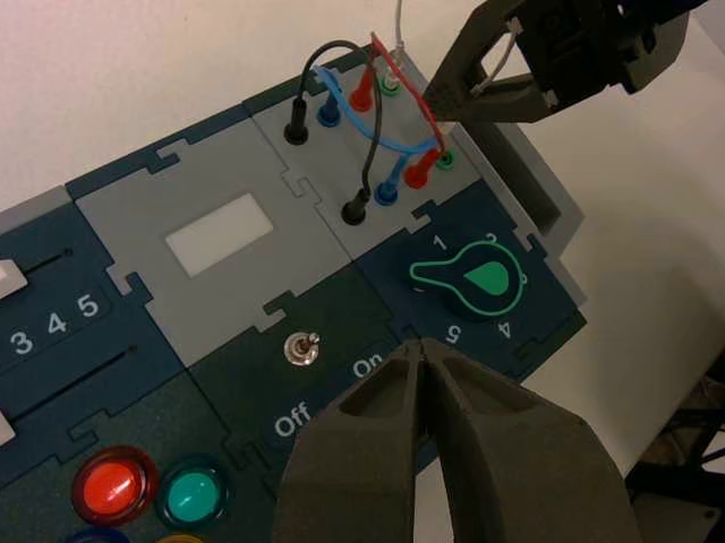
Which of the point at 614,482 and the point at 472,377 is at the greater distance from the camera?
the point at 472,377
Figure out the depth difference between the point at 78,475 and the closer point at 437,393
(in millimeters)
roughly 100 millimeters
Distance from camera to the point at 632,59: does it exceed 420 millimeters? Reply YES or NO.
NO
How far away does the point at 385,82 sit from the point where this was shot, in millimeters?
roughly 297 millimeters
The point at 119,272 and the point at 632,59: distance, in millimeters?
roughly 252 millimeters
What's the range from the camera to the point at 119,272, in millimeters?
roughly 240 millimeters
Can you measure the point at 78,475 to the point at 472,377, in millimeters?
roughly 192 millimeters
